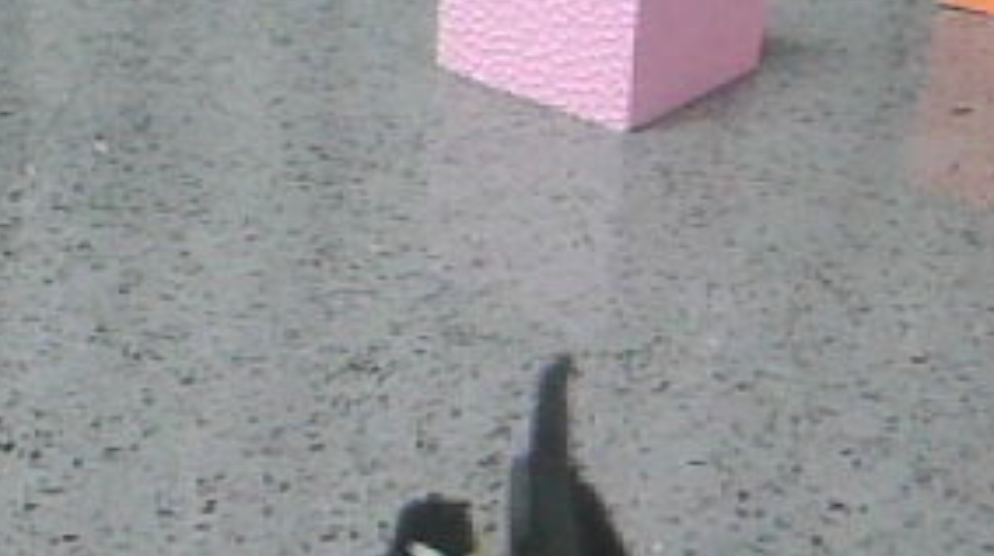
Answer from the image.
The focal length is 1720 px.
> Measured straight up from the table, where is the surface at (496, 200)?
Roughly 0.0 centimetres.
